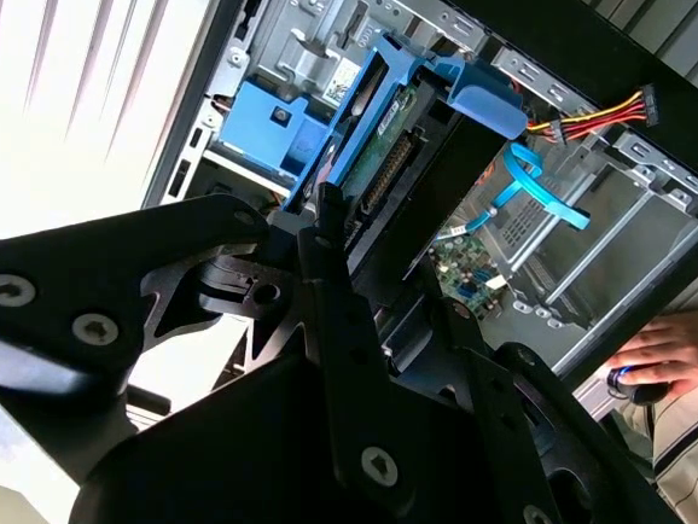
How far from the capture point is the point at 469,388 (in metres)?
0.093

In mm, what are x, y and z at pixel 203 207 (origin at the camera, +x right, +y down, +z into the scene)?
(-32, -12, 105)

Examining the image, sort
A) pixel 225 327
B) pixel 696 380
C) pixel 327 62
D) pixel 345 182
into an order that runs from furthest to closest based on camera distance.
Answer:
1. pixel 696 380
2. pixel 225 327
3. pixel 327 62
4. pixel 345 182

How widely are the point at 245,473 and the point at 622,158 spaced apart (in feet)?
1.115

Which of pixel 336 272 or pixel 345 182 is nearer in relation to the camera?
pixel 336 272

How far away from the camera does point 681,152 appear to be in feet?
0.962

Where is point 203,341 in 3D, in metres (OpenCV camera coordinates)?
(-0.114, 0.062, 0.371)

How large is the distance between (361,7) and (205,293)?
21.3 cm

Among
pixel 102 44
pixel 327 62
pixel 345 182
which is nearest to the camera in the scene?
pixel 345 182

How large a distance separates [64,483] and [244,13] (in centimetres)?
25.0

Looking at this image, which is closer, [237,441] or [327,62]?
[237,441]

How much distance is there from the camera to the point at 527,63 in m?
0.268

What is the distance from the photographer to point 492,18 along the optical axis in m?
0.254

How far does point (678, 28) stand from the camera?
42.2 cm

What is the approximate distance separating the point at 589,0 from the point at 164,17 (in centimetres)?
36.0

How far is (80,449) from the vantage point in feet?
0.203

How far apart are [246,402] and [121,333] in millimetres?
21

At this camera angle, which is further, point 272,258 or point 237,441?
point 272,258

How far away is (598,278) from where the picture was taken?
0.419 metres

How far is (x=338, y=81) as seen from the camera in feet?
0.901

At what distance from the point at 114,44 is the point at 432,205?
0.391 meters

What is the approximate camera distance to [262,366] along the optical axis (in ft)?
0.268

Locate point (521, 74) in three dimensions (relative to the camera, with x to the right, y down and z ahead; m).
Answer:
(0.098, -0.106, 0.272)
